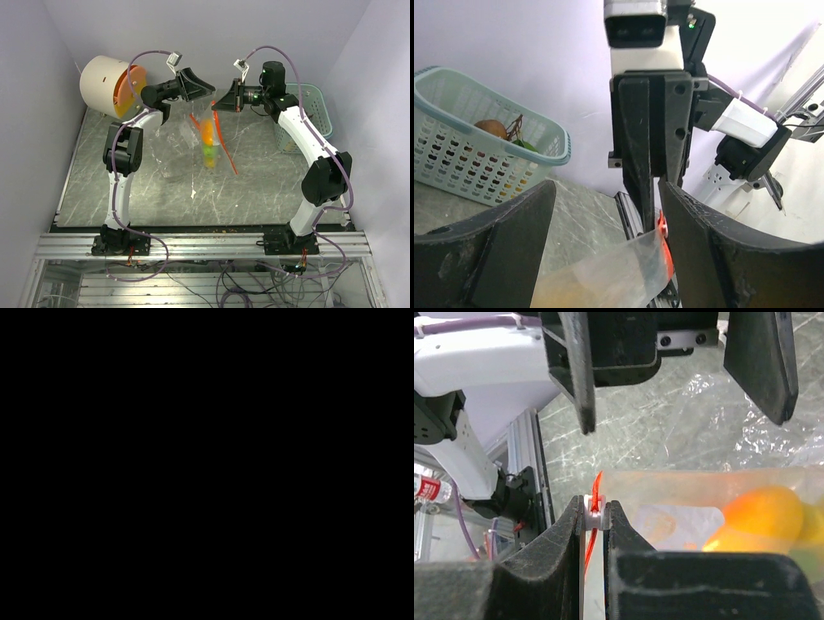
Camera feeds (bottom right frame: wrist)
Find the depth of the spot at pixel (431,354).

286 millimeters

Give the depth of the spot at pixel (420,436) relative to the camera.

364 millimeters

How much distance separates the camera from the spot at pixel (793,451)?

412 millimeters

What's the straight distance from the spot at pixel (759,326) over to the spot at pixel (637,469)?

428 millimeters

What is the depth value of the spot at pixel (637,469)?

550 millimeters

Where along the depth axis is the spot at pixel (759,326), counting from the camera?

127 millimeters

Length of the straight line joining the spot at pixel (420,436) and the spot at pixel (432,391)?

75 millimeters

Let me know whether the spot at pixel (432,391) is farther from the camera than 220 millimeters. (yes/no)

yes

